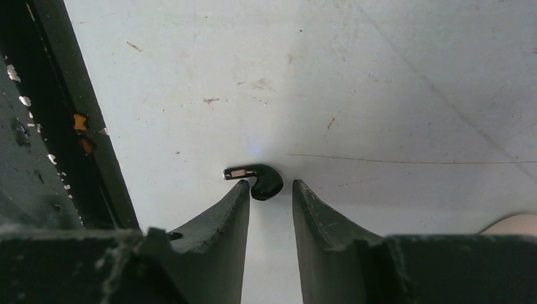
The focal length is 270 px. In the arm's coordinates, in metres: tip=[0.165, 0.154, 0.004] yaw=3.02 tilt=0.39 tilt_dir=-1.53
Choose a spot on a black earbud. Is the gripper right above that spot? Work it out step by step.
Black earbud: at (267, 187)
Spot straight below the gripper: (269, 185)
Error right in the image ≈ -0.001 m
Error up in the image ≈ -0.001 m
Image right, in the arm's axes = (cos(yaw), sin(yaw)) = (cos(3.02), sin(3.02)) = (-0.993, 0.121)
Image up, in the arm's axes = (-sin(yaw), cos(yaw)) = (-0.121, -0.993)
Move = error right × image right + error up × image up = -0.001 × (-0.993, 0.121) + (-0.001) × (-0.121, -0.993) = (0.001, 0.001) m
New position = tip + move = (0.165, 0.154) + (0.001, 0.001) = (0.166, 0.155) m
Length of the move = √(0.001² + 0.001²) = 0.001 m
Lined up (within 0.02 m)? 0.001 < 0.02, so yes
